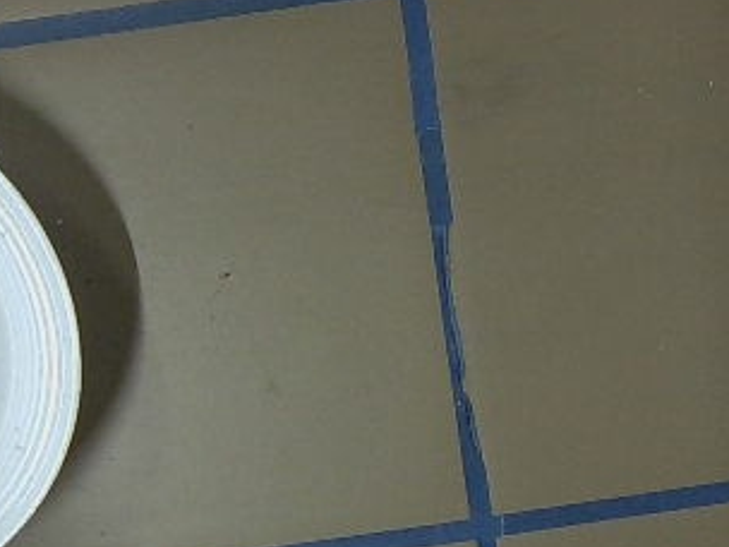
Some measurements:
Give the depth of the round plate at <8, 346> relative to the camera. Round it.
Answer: 46 centimeters
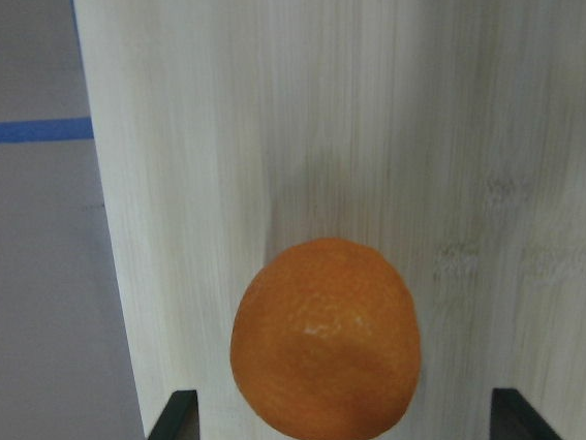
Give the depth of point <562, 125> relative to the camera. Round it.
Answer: 16 centimeters
